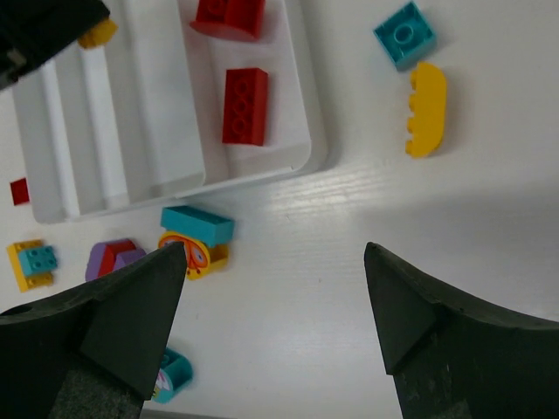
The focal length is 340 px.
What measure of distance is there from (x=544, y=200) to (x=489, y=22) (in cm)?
12.8

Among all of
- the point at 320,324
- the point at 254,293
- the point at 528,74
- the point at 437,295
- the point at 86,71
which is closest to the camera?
the point at 437,295

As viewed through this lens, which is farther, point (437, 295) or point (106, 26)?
point (106, 26)

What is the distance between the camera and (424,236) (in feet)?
0.857

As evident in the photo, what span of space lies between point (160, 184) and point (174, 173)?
0.023 metres

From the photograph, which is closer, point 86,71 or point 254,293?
point 254,293

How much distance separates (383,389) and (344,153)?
199 millimetres

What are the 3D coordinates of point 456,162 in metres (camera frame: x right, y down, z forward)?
(0.123, -0.032, 0.248)

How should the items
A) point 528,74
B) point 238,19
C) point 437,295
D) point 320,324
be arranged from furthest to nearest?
point 320,324 → point 238,19 → point 528,74 → point 437,295

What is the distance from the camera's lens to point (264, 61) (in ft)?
0.993

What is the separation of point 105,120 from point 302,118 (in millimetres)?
242

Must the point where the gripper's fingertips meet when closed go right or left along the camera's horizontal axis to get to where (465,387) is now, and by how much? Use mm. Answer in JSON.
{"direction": "right", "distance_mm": 41}

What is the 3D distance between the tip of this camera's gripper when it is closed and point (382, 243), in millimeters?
150

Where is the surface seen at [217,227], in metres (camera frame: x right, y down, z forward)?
(-0.063, 0.018, 0.306)

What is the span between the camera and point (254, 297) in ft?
1.075

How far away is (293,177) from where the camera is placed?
302mm

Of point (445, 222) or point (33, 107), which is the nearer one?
point (445, 222)

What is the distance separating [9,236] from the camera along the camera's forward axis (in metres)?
0.491

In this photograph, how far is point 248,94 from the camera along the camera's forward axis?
0.289 metres

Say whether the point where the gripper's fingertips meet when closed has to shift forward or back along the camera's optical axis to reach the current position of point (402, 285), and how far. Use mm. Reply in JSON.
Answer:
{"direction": "back", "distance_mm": 49}

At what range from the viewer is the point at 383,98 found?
0.266 meters

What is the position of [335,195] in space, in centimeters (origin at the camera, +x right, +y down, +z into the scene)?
(4.1, -1.0, 28.8)

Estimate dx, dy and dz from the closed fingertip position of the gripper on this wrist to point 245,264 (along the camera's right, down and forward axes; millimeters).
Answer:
(-34, 36, 180)

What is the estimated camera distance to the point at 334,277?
0.962ft

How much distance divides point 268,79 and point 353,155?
0.102 metres

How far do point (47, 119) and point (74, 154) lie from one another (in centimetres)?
9.4

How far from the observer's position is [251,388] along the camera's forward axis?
1.107 ft
